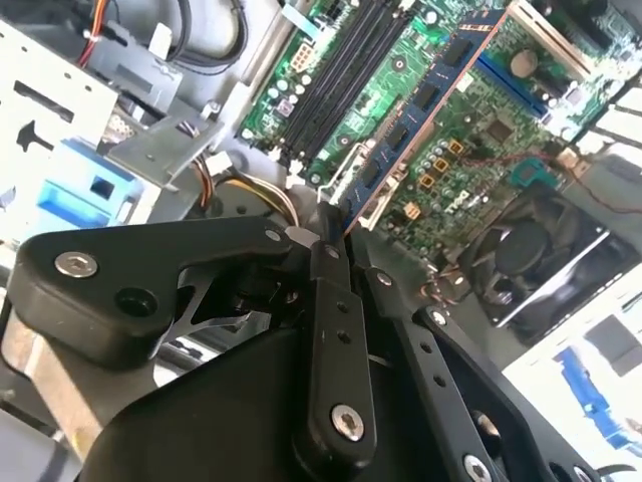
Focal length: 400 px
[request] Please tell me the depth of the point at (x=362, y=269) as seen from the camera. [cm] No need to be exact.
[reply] 12 centimeters
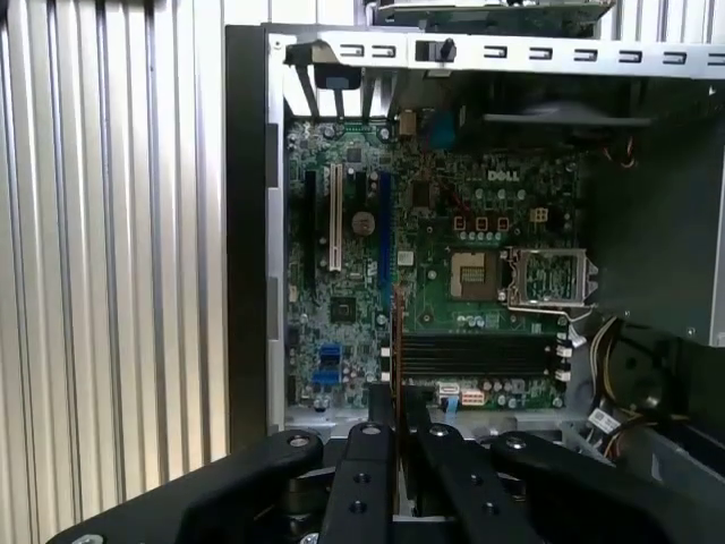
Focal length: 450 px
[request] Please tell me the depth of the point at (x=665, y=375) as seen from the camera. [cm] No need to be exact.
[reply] 40 centimeters
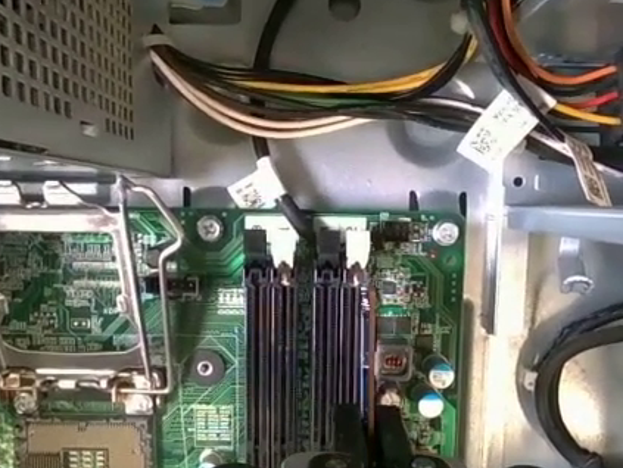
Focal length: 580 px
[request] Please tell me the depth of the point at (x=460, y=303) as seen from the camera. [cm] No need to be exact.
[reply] 18 centimeters
